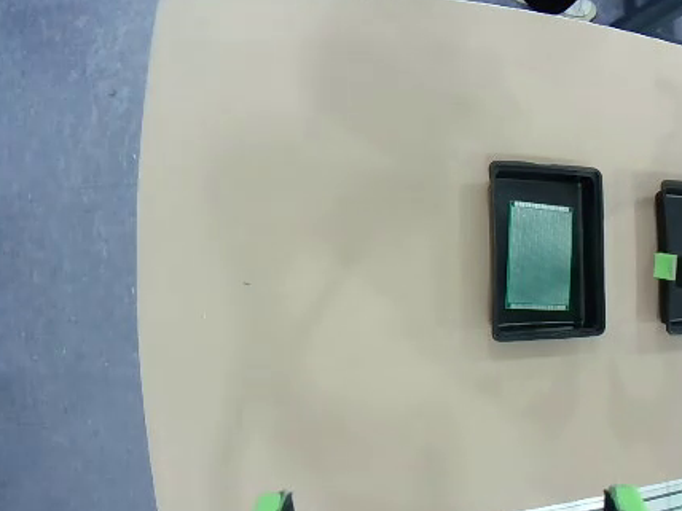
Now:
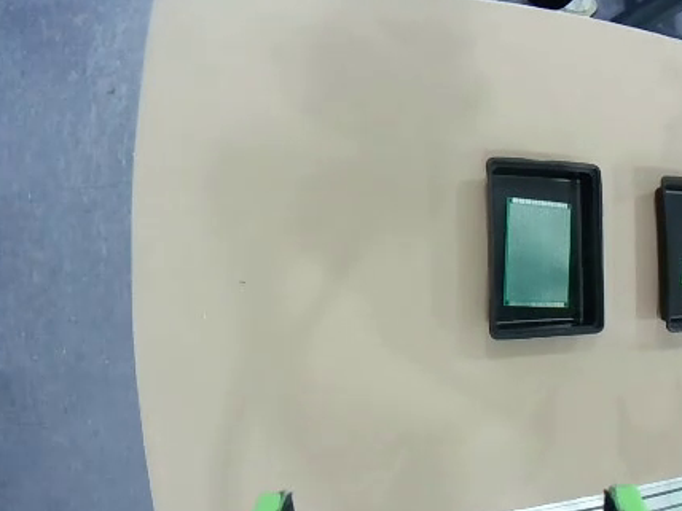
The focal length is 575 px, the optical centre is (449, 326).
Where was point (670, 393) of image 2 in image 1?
[669, 396]
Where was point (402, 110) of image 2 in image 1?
[406, 114]
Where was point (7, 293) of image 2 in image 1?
[6, 294]
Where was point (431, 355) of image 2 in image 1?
[433, 357]
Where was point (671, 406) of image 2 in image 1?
[671, 409]
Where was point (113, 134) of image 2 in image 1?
[114, 136]
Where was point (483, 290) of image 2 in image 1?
[486, 292]
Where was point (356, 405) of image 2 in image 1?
[359, 406]
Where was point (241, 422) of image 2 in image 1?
[245, 423]
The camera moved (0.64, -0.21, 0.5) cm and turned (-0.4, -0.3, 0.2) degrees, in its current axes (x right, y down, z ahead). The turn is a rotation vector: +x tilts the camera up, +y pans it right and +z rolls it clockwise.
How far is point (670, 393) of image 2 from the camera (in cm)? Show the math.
In image 1: (669, 396)
Lens distortion: too large to triangulate
Estimated depth ≈ 70.4 cm
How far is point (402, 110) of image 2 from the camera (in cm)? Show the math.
In image 1: (406, 114)
Lens distortion: too large to triangulate
Estimated depth ≈ 57.3 cm
